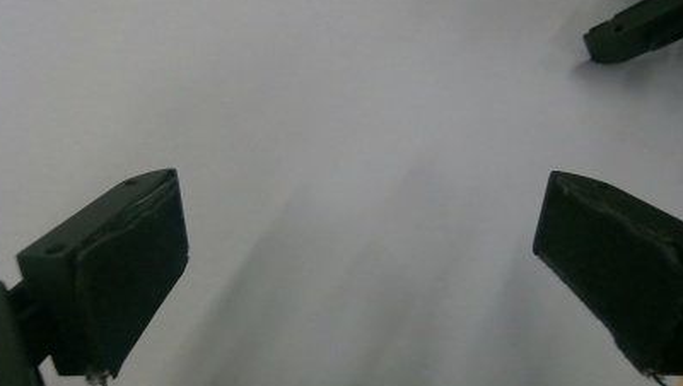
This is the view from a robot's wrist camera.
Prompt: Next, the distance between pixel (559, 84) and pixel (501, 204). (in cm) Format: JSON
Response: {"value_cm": 6.8}

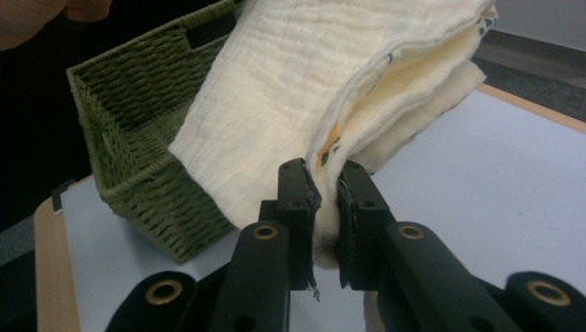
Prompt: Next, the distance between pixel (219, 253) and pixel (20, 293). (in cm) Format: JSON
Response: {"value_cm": 25.2}

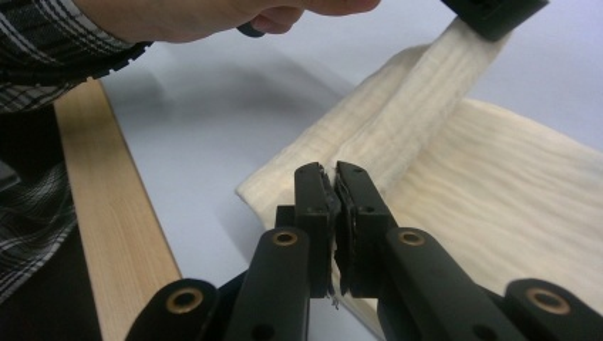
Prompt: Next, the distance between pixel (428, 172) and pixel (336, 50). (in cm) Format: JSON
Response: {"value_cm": 14.2}

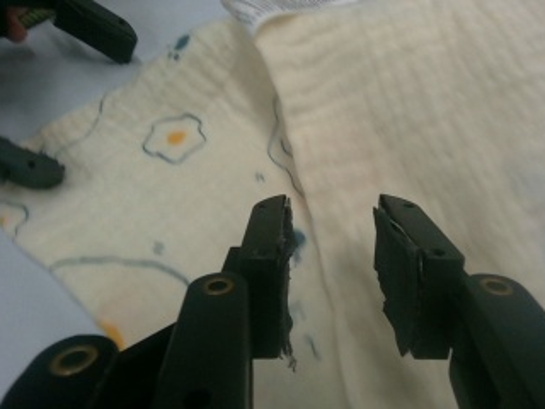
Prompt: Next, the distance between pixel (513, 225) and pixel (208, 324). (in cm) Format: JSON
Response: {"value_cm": 11.8}

